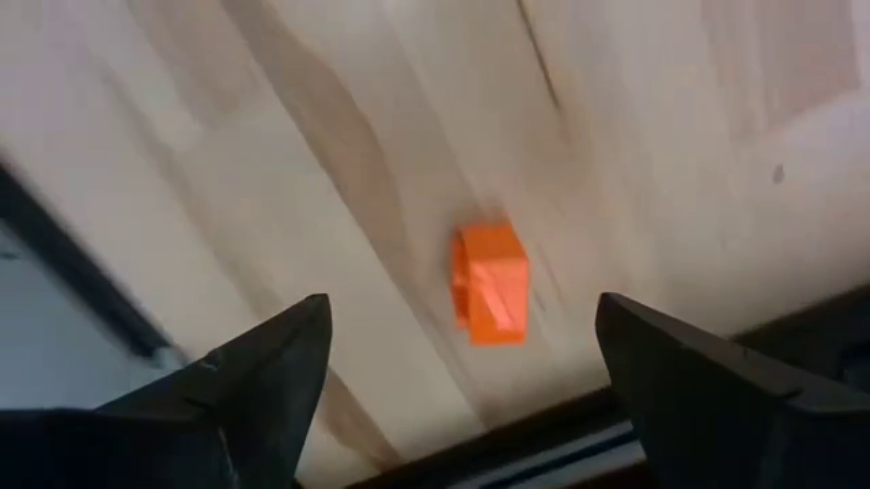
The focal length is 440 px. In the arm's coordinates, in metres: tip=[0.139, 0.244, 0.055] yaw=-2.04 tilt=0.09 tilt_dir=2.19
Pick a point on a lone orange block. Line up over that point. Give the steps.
Lone orange block: pixel (490, 281)
Where the gripper would land: (468, 233)
Error right in the picture ~ 0.007 m
Error up in the picture ~ -0.010 m
Picture right, in the arm's axes = (cos(yaw), sin(yaw)) = (cos(-2.04), sin(-2.04)) = (-0.452, -0.892)
Picture up, in the arm's axes = (-sin(yaw), cos(yaw)) = (0.892, -0.452)
Move = error right * picture right + error up * picture up = 0.007 * (-0.452, -0.892) + (-0.010) * (0.892, -0.452) = (-0.012, -0.002) m
New position = tip + move = (0.139, 0.244) + (-0.012, -0.002) = (0.127, 0.242) m
Distance to move = sqrt((-0.012)**2 + (-0.002)**2) = 0.012 m
Lined up before the move (within 0.02 m)? 0.012 < 0.02, so yes
